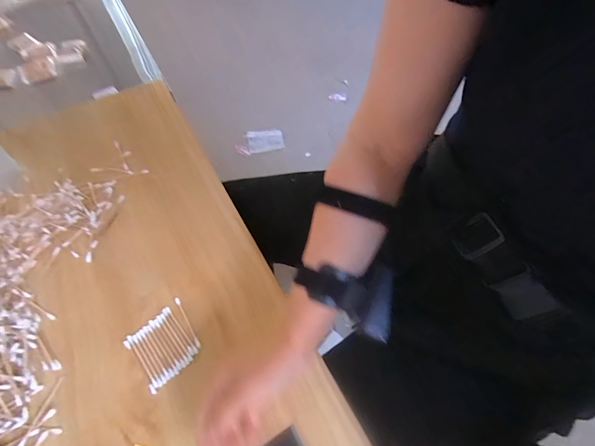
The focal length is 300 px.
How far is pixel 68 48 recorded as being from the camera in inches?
32.17

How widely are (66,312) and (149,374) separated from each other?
14.3cm

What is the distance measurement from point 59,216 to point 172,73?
73.6 centimetres

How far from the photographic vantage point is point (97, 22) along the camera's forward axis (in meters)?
1.109

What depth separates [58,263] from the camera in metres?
0.416

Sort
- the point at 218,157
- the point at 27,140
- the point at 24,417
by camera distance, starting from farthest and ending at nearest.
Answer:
the point at 218,157
the point at 27,140
the point at 24,417

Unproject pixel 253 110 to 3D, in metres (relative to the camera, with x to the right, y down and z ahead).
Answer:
(-0.196, -0.498, 1.343)

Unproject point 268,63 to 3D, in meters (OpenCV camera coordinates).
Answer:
(-0.125, -0.698, 1.324)

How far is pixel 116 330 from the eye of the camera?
36.5cm

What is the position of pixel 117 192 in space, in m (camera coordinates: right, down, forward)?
(-0.285, -0.048, 0.480)

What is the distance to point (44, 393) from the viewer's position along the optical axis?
0.331 meters

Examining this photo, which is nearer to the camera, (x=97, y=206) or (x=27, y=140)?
(x=97, y=206)

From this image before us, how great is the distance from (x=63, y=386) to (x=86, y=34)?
127.2 centimetres

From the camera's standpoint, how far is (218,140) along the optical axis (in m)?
1.351

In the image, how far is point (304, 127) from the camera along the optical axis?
153.8 cm

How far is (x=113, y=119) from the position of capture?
0.664 metres

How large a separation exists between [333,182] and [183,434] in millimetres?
296

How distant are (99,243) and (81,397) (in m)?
0.198

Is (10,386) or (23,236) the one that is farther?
(23,236)

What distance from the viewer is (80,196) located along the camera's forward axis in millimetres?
478

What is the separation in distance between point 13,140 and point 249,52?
980mm

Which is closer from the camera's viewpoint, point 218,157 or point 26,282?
point 26,282

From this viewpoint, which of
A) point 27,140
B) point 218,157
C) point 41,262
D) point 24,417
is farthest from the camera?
point 218,157
